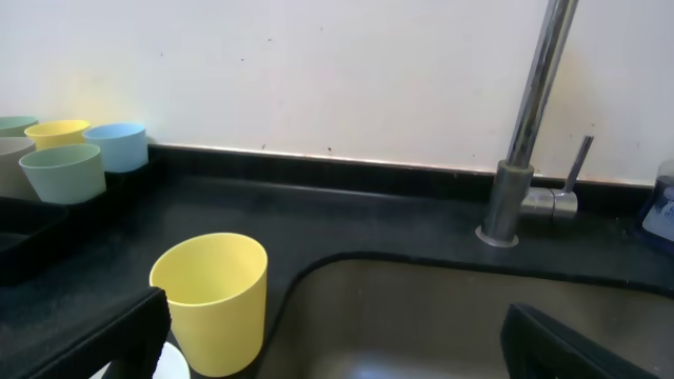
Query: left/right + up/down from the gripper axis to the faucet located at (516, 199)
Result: 7.5 inches right / 4.1 inches down
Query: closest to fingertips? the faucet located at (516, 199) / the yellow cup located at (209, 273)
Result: the yellow cup
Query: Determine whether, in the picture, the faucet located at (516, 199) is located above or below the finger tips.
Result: above
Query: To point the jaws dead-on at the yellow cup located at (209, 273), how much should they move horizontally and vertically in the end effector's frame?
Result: 4.0 inches left / 4.2 inches down
